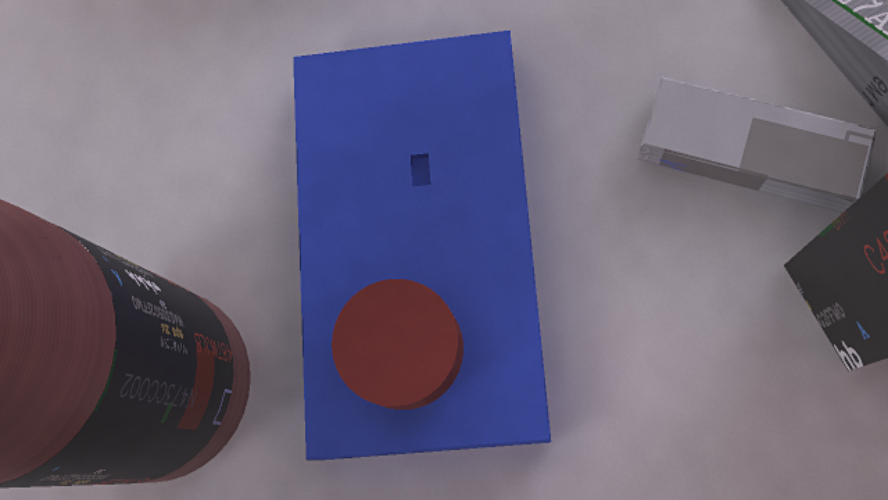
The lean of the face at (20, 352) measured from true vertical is 30°.
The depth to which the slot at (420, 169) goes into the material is 0.4 centimetres.
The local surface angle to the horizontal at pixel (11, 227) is 60°.
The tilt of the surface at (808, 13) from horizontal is 89°.
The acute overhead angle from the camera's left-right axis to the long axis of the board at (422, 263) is 86°.
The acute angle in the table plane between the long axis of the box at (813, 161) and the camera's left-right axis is 18°.
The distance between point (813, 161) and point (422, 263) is 11.5 centimetres.
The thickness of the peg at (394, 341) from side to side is 3.4 centimetres.
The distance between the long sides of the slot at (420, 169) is 0.5 centimetres.
